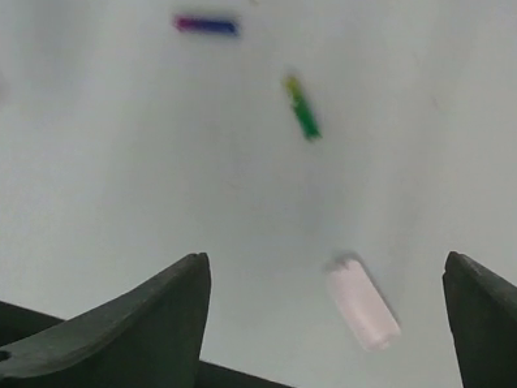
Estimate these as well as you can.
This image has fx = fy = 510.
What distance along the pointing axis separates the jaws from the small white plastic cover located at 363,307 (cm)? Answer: 8.4 cm
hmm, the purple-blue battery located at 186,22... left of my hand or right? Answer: Left
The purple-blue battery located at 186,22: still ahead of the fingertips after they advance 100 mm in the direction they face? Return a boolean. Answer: True
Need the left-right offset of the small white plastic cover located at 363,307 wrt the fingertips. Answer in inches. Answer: Right: 1.0 in
